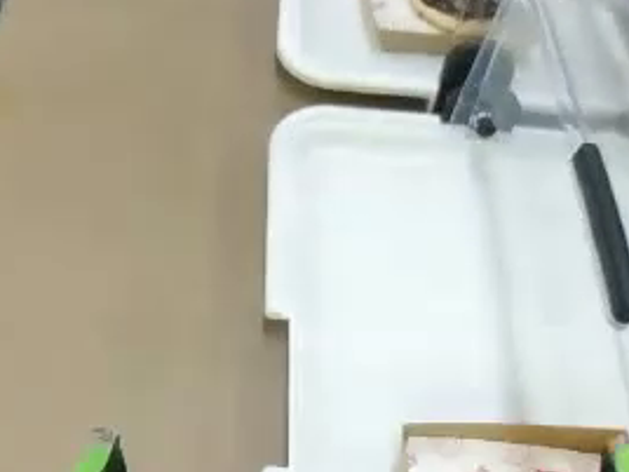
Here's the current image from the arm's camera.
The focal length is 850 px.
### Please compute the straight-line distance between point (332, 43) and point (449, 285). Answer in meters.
About 0.242 meters apart.

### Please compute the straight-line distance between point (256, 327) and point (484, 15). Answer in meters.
About 0.351 meters apart.

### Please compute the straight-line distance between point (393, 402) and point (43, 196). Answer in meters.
About 0.281 meters apart.

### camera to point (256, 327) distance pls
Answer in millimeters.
Its depth is about 540 millimeters.

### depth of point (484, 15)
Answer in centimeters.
I'd say 70.7 centimeters.

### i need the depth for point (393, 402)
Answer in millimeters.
Roughly 512 millimeters.

